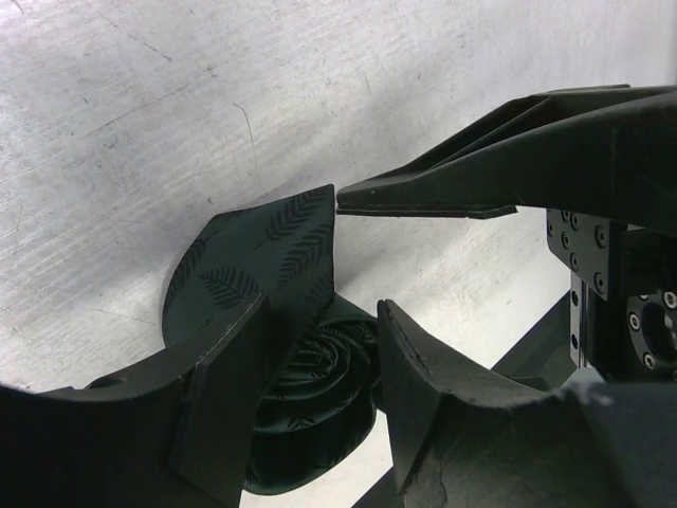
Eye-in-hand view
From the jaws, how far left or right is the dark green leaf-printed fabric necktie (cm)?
2.0 centimeters to the left, roughly.

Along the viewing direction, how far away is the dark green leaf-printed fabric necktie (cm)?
Roughly 16.1 centimeters.

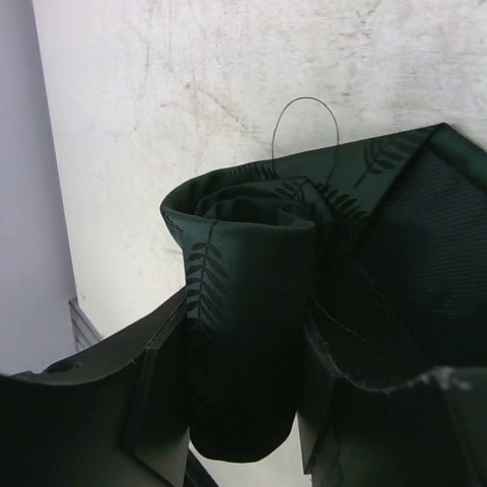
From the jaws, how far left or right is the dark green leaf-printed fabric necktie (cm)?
5.8 centimeters to the right, roughly.

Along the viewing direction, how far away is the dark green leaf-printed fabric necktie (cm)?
Roughly 12.2 centimeters.

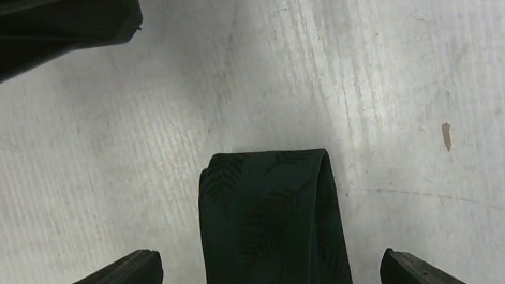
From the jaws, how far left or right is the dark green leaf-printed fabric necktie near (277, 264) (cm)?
0.5 centimeters to the right, roughly.

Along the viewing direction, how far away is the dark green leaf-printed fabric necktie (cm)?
Roughly 16.8 centimeters.

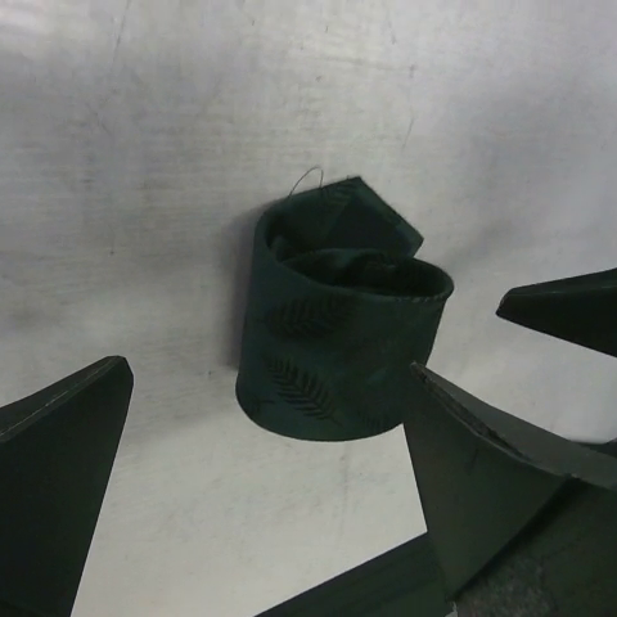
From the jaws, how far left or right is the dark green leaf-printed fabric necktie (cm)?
2.7 centimeters to the right, roughly.

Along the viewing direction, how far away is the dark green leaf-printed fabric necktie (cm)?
Roughly 17.5 centimeters.

